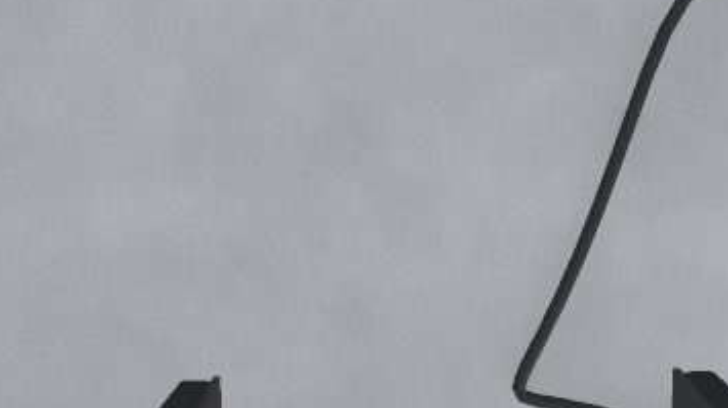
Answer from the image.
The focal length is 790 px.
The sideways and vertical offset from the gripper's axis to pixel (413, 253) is 0.4 cm left and 0.1 cm up.
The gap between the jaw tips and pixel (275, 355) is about 8.9 cm.
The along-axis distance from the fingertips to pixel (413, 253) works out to 7.7 cm.
